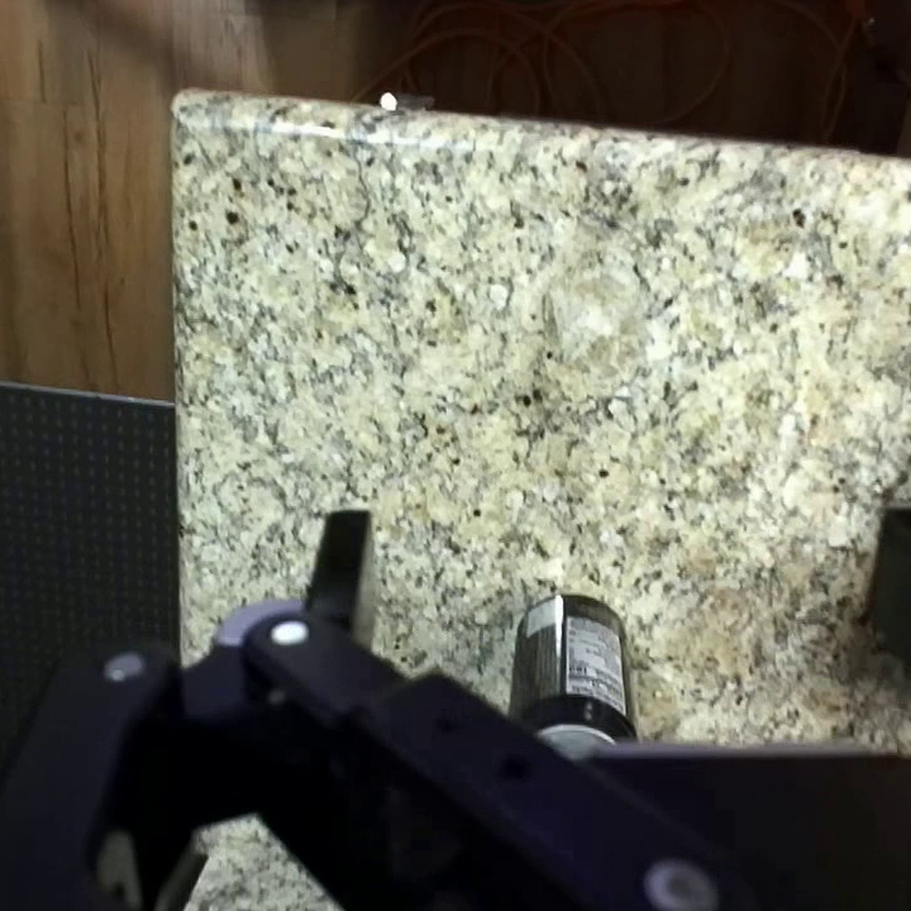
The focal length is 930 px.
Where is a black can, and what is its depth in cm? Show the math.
Position in the image: (572, 681)
Endpoints: (513, 682), (628, 668)
Span in the image = √((628 − 513)² + (682 − 668)²) = 116 px
Actual span ≈ 6.0 cm
Depth = focal length × actual span ÷ span in the image = 930 × 6.0 ÷ 116 = 48.1 cm
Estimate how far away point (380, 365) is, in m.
0.503
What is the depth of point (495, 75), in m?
1.274
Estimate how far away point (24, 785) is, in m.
0.089
